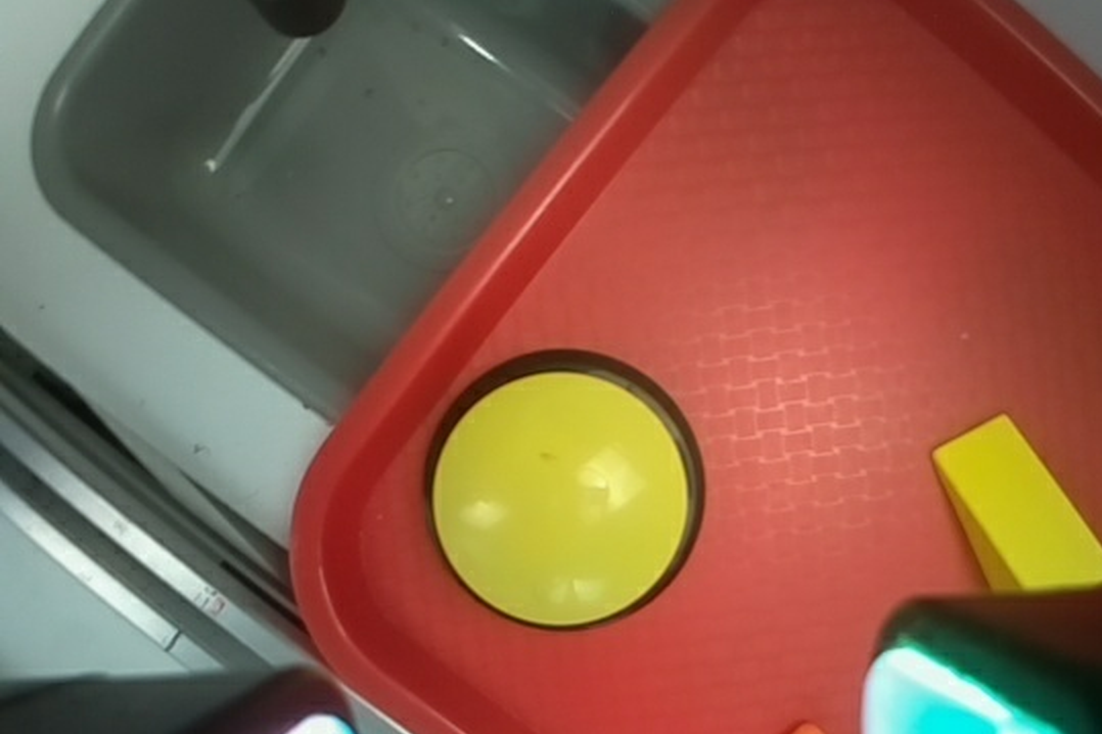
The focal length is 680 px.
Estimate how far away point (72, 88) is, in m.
0.21
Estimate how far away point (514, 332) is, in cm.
21.2
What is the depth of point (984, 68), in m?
0.21
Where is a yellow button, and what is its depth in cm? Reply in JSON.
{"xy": [559, 497], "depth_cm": 17.9}
